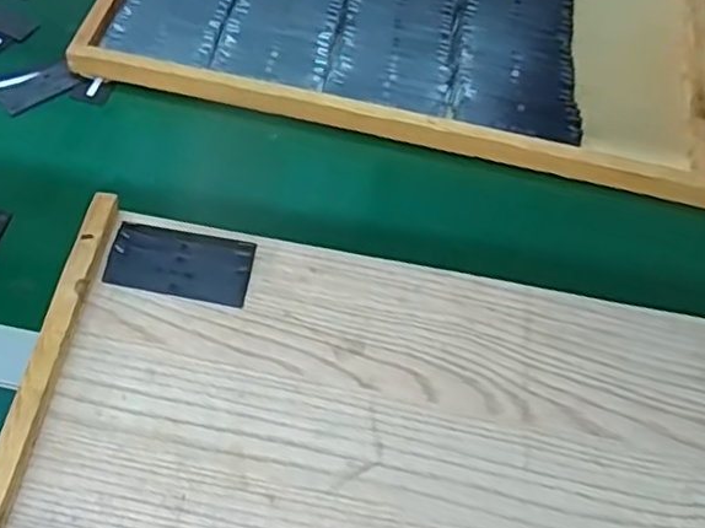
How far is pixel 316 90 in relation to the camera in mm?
601

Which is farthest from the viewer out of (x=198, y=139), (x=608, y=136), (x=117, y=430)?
(x=608, y=136)

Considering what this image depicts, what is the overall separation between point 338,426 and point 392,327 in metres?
0.08

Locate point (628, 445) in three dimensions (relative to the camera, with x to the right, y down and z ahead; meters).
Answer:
(0.148, 0.102, 0.466)

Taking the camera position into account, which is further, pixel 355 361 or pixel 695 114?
pixel 695 114

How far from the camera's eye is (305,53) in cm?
62.5

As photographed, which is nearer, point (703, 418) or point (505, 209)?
point (703, 418)

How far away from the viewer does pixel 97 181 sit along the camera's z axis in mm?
533

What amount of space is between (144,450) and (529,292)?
262 millimetres

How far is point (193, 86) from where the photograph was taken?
58.6 cm

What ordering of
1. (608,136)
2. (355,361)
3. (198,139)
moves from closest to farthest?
(355,361)
(198,139)
(608,136)

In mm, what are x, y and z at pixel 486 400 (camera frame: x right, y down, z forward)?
(73, 80, 465)

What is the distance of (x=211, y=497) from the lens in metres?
0.40

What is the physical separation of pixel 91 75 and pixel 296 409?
335mm

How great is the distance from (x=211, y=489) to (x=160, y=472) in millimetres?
30

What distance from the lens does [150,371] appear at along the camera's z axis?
0.44m

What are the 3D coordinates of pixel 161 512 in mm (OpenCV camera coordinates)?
(-104, 135, 392)

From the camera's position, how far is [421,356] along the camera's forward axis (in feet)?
1.55

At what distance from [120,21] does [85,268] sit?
27.3 cm

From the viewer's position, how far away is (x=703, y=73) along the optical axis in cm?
66.6

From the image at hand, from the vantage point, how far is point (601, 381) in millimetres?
485

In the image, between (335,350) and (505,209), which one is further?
(505,209)

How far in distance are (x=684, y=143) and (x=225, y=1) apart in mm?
378
